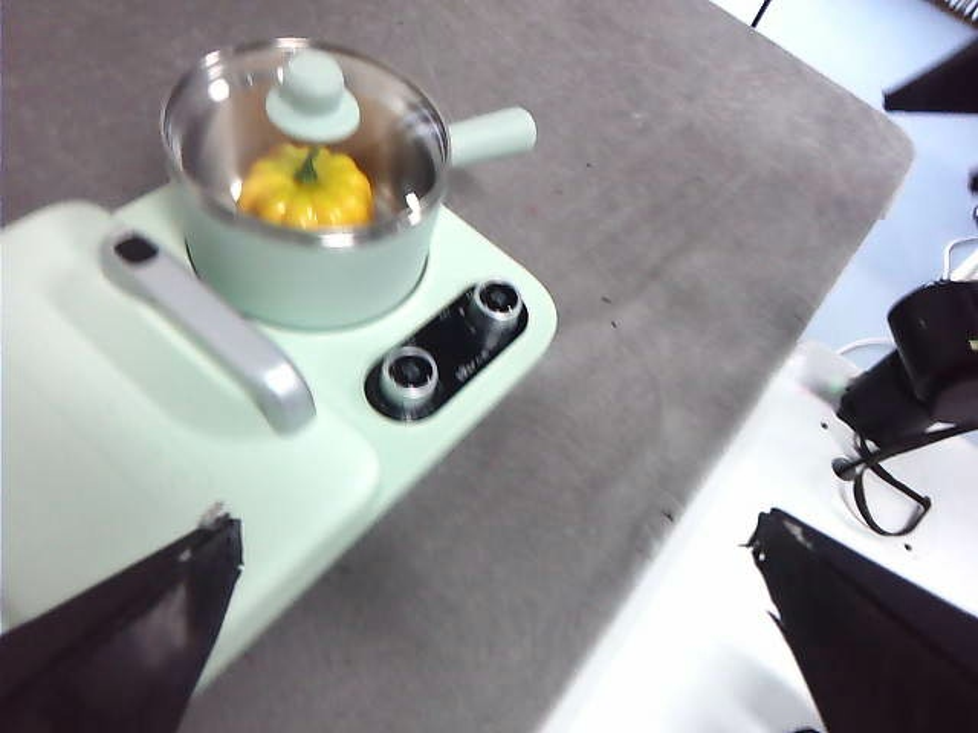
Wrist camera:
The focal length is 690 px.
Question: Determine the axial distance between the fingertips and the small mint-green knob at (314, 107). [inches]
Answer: 11.1 inches

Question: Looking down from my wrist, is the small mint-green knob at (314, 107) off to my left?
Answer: Yes

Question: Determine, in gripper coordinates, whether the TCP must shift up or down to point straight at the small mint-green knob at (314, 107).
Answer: Up

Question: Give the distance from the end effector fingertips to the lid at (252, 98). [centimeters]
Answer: 37.5 centimeters

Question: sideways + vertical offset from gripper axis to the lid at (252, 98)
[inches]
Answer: 5.8 inches to the left and 3.0 inches up

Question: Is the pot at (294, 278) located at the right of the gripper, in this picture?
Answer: No

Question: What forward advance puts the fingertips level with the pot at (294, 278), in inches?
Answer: 10.6 inches

